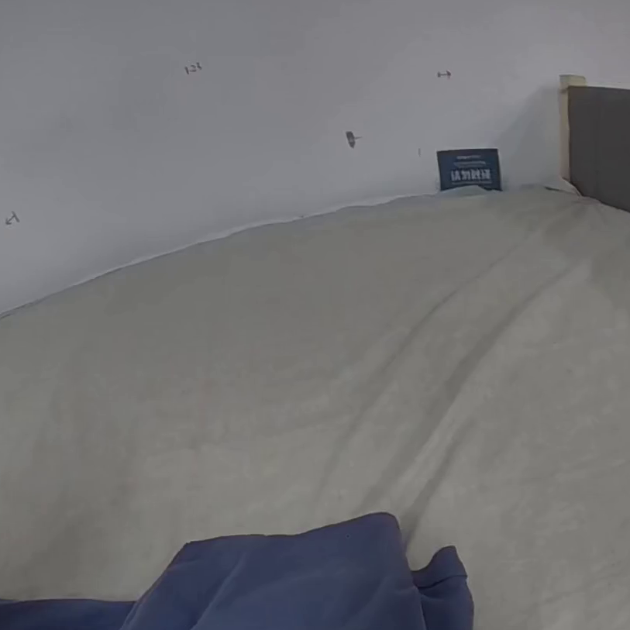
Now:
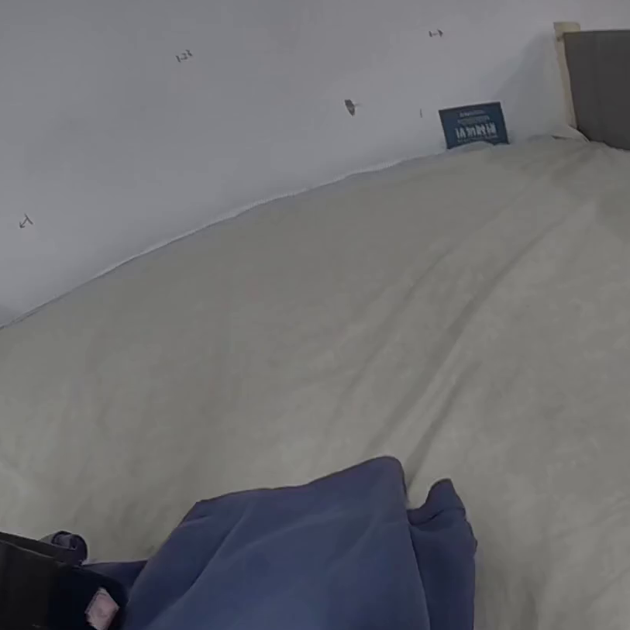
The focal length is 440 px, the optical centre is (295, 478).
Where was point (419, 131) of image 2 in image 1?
[415, 170]
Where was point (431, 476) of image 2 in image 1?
[430, 537]
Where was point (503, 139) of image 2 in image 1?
[496, 185]
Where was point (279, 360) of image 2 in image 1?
[272, 399]
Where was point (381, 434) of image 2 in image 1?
[378, 487]
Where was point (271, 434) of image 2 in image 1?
[265, 477]
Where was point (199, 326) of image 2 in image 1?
[188, 352]
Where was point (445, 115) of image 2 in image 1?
[442, 156]
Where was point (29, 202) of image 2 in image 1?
[18, 199]
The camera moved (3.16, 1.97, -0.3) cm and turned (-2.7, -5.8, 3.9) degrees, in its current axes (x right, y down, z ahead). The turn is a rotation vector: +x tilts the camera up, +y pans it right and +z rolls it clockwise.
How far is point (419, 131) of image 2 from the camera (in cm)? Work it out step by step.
In image 1: (415, 170)
Lens distortion: too large to triangulate
Depth ≈ 88.2 cm
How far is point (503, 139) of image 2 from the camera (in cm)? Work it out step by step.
In image 1: (496, 185)
Lens distortion: too large to triangulate
Depth ≈ 86.5 cm
